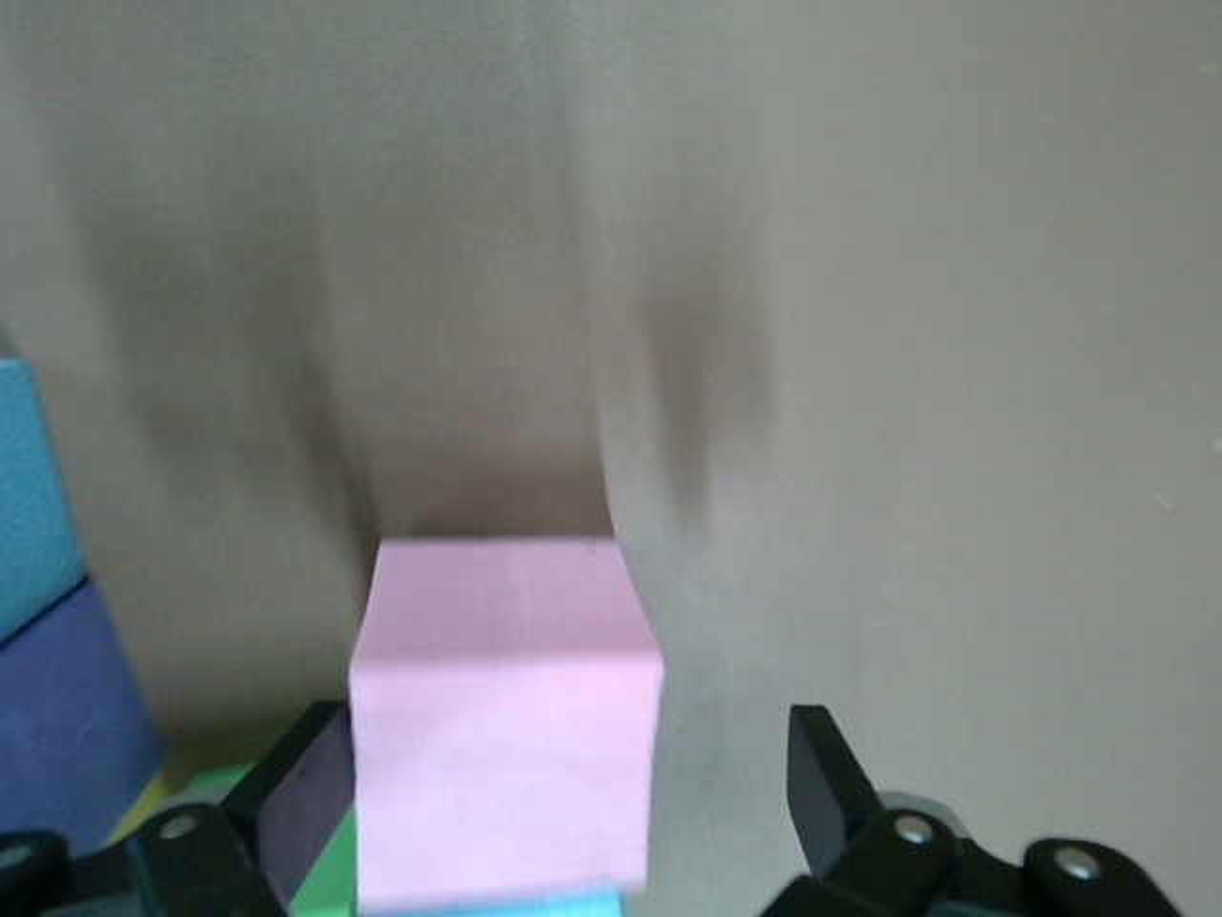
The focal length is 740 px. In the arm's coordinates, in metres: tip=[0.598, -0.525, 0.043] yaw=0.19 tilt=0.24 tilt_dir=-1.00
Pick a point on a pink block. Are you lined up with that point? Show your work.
Pink block: at (506, 719)
Where the gripper would land: (570, 746)
Error right in the picture ≈ -0.013 m
Error up in the picture ≈ 0.018 m
Picture right, in the arm's axes = (cos(yaw), sin(yaw)) = (cos(0.19), sin(0.19)) = (0.982, 0.189)
Picture up, in the arm's axes = (-sin(yaw), cos(yaw)) = (-0.189, 0.982)
Move = error right × picture right + error up × picture up = -0.013 × (0.982, 0.189) + 0.018 × (-0.189, 0.982) = (-0.016, 0.015) m
Target = tip + move = (0.598, -0.525) + (-0.016, 0.015) = (0.582, -0.510) m
Length of the move = √((-0.016)² + 0.015²) = 0.022 m
Lined up (within 0.02 m)? 0.022 ≥ 0.02, so no
